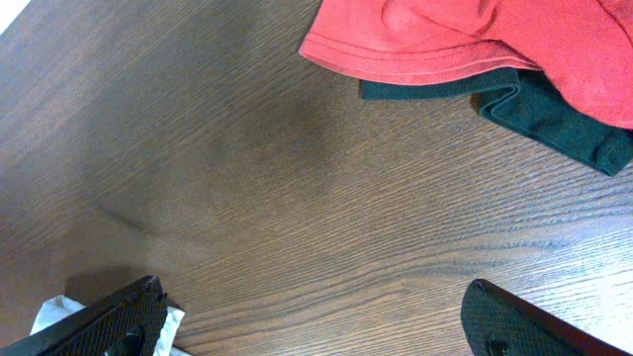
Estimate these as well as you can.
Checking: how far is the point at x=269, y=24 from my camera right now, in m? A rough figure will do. 0.25 m
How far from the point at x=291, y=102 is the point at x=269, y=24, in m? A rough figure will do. 0.07 m
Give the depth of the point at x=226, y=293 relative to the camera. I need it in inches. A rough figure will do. 11 in
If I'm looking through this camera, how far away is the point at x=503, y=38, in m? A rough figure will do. 0.18 m
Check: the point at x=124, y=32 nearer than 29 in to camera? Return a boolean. true
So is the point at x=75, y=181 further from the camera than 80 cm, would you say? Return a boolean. false
